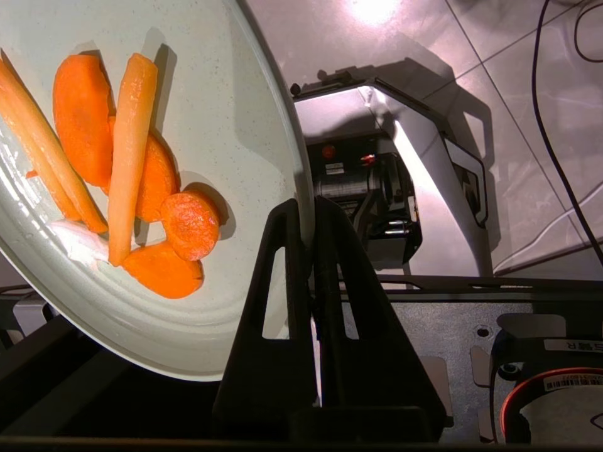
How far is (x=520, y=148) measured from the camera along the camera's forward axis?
1.03 meters

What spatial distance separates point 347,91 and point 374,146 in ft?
0.41

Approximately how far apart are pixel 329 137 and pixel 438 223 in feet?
0.98

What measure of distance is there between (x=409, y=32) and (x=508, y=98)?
0.28 m

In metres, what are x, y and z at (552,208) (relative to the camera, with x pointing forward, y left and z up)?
(1.088, -0.648, 0.044)

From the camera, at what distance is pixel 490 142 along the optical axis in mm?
1049

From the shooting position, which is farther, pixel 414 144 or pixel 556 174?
pixel 556 174

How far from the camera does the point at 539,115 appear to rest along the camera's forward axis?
984 millimetres

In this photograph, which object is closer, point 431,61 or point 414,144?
point 414,144

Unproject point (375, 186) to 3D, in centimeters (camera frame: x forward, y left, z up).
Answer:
(84.6, -15.0, 8.1)

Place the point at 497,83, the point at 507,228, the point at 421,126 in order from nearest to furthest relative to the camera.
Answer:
the point at 421,126, the point at 497,83, the point at 507,228

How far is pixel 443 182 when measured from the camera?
2.776ft

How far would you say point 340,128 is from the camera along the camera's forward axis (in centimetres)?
86.8

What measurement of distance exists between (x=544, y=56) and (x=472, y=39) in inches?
6.09

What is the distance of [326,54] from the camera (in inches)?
41.17

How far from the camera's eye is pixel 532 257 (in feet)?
3.84

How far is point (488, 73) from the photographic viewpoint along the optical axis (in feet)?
3.17
